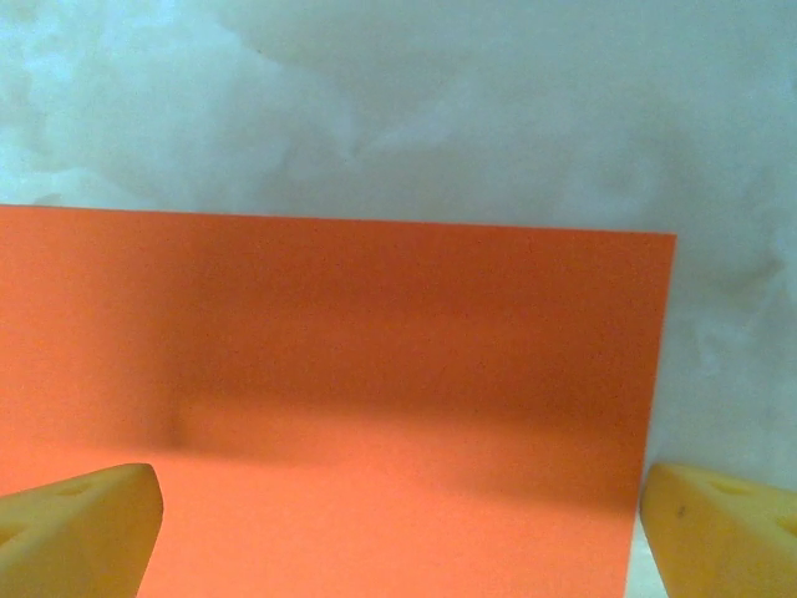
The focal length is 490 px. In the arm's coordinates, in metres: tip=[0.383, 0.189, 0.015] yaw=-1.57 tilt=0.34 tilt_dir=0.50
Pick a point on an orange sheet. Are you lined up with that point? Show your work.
Orange sheet: at (389, 410)
Going straight down, the gripper lands at: (406, 475)
Gap right in the image ≈ -0.003 m
Gap up in the image ≈ 0.014 m
Image right, in the arm's axes = (cos(yaw), sin(yaw)) = (cos(-1.57), sin(-1.57)) = (0.001, -1.000)
Image up, in the arm's axes = (-sin(yaw), cos(yaw)) = (1.000, 0.001)
Move = gap right * image right + gap up * image up = -0.003 * (0.001, -1.000) + 0.014 * (1.000, 0.001) = (0.014, 0.003) m
Goal = tip + move = (0.383, 0.189) + (0.014, 0.003) = (0.397, 0.192) m
Distance to move = sqrt(0.014^2 + 0.003^2) = 0.014 m
Lined up (within 0.02 m)? 0.014 < 0.02, so yes
